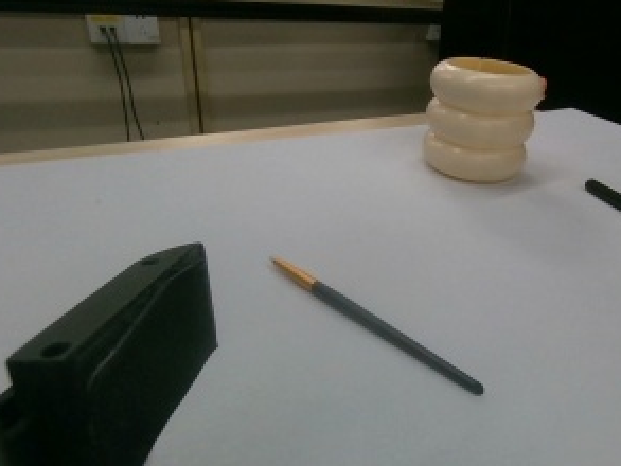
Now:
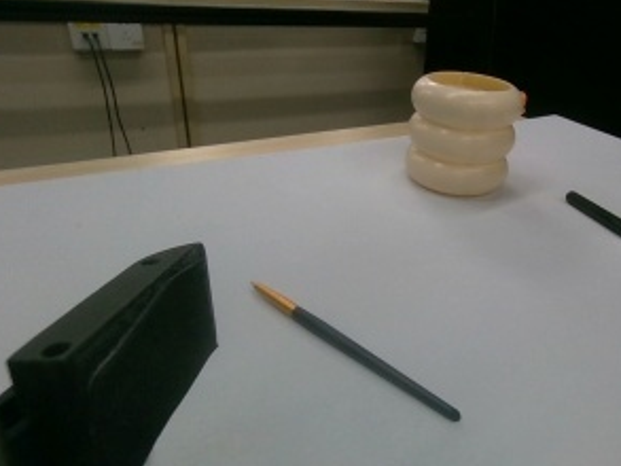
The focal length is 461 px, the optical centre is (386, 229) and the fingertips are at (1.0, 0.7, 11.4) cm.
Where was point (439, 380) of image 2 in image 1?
[461, 355]
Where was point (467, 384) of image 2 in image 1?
[488, 360]
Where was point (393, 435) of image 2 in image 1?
[415, 407]
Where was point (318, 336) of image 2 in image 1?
[338, 311]
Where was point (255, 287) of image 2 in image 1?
[273, 261]
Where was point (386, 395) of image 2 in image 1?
[408, 368]
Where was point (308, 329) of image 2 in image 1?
[328, 303]
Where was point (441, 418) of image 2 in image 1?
[464, 392]
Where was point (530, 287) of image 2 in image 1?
[551, 269]
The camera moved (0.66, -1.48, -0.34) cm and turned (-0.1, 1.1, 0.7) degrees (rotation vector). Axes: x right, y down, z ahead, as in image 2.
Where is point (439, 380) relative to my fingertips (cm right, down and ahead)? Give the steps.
Match in image 1: (461, 355)
Lens distortion: small
Without the rotation = (461, 355) rotated by (0.1, -1.1, -0.7) degrees = (453, 353)
Disparity in y = 353 - 380 = -27 px
Pixels from centre = 353 - 229 = 124 px
Depth = (focal length * move down - pixels from centre * move ahead) / disparity = (461 * (-1.48) - 124 * (-0.34)) / (-27) = (-682.28 - (-42.16)) / (-27) = -640.12 / (-27) = 23.7 cm
Right of the camera = (x - centre x) * depth / focal length = (439 - 386) * 23.7 / 461 = 2.7 cm
Down from the camera = (y - centre y) * depth / focal length = (380 - 229) * 23.7 / 461 = 7.8 cm
From the fingertips = (right, down, depth) - fingertips = (2.7, 7.8, 23.7) - (1.0, 0.7, 11.4) = (1.7, 7.1, 12.3) cm
Between the fingers? no
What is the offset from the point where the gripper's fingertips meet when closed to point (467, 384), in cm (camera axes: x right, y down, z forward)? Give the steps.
Match in image 1: (488, 360)
Lens distortion: small
Without the rotation = (488, 360) rotated by (0.1, -1.1, -0.7) degrees = (480, 357)
Disparity in y = 357 - 384 = -27 px
Pixels from centre = 357 - 229 = 128 px
Depth = (focal length * move down - pixels from centre * move ahead) / disparity = (461 * (-1.48) - 128 * (-0.34)) / (-27) = (-682.28 - (-43.52)) / (-27) = -638.76 / (-27) = 23.7 cm
Right of the camera = (x - centre x) * depth / focal length = (467 - 386) * 23.7 / 461 = 4.2 cm
Down from the camera = (y - centre y) * depth / focal length = (384 - 229) * 23.7 / 461 = 8.0 cm
From the fingertips = (right, down, depth) - fingertips = (4.2, 8.0, 23.7) - (1.0, 0.7, 11.4) = (3.2, 7.3, 12.3) cm
Between the fingers? no
